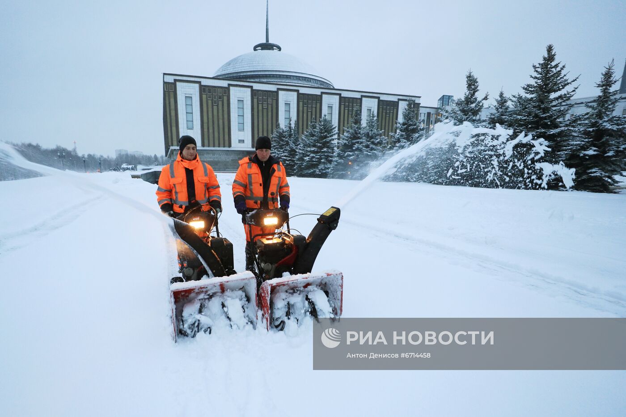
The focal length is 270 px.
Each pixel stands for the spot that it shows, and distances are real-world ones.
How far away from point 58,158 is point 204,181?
4.99 ft

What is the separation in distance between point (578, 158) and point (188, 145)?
48.4ft

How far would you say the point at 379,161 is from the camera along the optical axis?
22.0 meters

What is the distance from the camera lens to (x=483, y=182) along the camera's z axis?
35.4 feet

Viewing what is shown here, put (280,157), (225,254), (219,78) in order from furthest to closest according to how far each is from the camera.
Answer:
(219,78) → (280,157) → (225,254)

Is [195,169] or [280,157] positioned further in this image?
[280,157]

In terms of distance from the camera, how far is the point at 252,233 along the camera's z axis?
3.78m

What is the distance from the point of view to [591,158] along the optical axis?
11117 mm

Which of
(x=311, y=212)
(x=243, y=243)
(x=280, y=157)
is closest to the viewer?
(x=243, y=243)

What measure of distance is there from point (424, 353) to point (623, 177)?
16224 millimetres

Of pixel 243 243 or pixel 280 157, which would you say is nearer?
pixel 243 243

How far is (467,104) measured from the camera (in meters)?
19.8

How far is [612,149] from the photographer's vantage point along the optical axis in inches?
420

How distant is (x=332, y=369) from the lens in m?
2.32

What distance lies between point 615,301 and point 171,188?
19.2 feet

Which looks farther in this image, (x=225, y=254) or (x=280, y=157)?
(x=280, y=157)

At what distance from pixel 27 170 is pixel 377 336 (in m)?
3.65

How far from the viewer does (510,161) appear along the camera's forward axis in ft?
32.8

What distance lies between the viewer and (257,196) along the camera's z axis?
3957 millimetres

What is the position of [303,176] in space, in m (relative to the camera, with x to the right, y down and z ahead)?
(-0.99, -3.29, 28.39)

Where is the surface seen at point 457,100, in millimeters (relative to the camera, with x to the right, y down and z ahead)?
(10208, -7605, 19359)

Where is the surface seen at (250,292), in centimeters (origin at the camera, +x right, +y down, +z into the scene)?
(-62, 83, 271)

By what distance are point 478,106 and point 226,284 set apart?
76.5 feet
